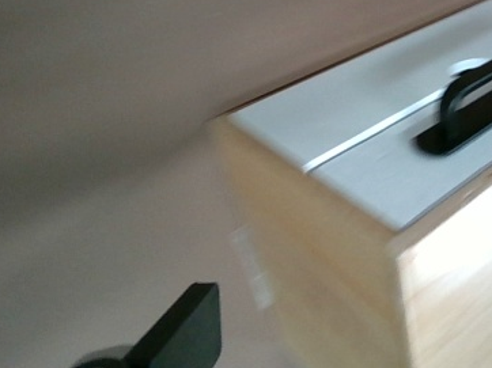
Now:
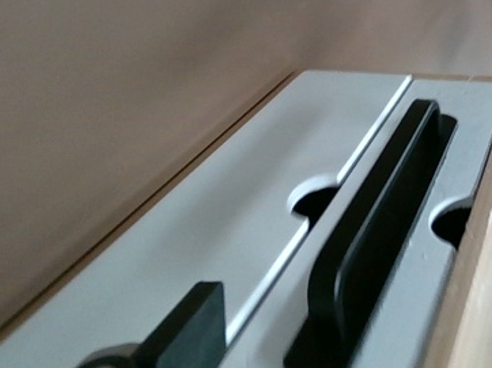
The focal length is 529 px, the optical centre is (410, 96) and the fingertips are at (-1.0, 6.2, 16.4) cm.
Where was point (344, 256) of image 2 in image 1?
[461, 90]
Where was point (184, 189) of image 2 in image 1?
[391, 46]
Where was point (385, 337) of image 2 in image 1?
[478, 147]
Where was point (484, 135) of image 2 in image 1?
out of view
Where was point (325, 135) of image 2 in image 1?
out of view
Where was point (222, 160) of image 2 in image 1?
[420, 36]
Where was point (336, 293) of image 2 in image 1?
[450, 109]
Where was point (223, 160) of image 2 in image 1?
[421, 36]
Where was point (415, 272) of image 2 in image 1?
out of view
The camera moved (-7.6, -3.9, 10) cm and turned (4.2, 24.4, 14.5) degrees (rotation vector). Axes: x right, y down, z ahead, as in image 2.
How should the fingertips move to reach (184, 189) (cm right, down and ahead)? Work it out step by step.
In image 1: (391, 46)
Lens distortion: small
With the camera's turn undone = (391, 46) rotated by (-4.2, -24.4, -14.5) degrees = (141, 120)
Parallax in y = 120 - 189 = -69 px
Pixels from centre = 120 - 96 = 24 px
Depth = (focal length × move down - pixels from centre × move ahead) / parallax = (529 × (-3.9) - 24 × 10) / (-69) = (-2063.1 - 240) / (-69) = -2303.1 / (-69) = 33.4 cm
Right of the camera ≈ -14.4 cm
Down from the camera ≈ 5.9 cm
From the fingertips = (right, down, depth) - fingertips = (-14.4, 5.9, 33.4) - (-1.0, 6.2, 16.4) = (-13.4, -0.3, 17.0) cm
Between the fingers? no
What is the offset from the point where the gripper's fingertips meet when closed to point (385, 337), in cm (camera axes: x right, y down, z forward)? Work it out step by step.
In image 1: (478, 147)
Lens distortion: small
With the camera's turn undone = (478, 147) rotated by (-4.2, -24.4, -14.5) degrees = (266, 199)
Parallax in y = 199 - 337 = -138 px
Pixels from centre = 199 - 96 = 103 px
Depth = (focal length × move down - pixels from centre × move ahead) / parallax = (529 × (-3.9) - 103 × 10) / (-138) = (-2063.1 - 1030) / (-138) = -3093.1 / (-138) = 22.4 cm
Right of the camera = (x - centre x) × depth / focal length = (385 - 410) × 22.4 / 529 = -1.1 cm
Down from the camera = (y - centre y) × depth / focal length = (337 - 96) × 22.4 / 529 = 10.2 cm
From the fingertips = (right, down, depth) - fingertips = (-1.1, 10.2, 22.4) - (-1.0, 6.2, 16.4) = (-0.1, 4.0, 6.0) cm
Between the fingers? no
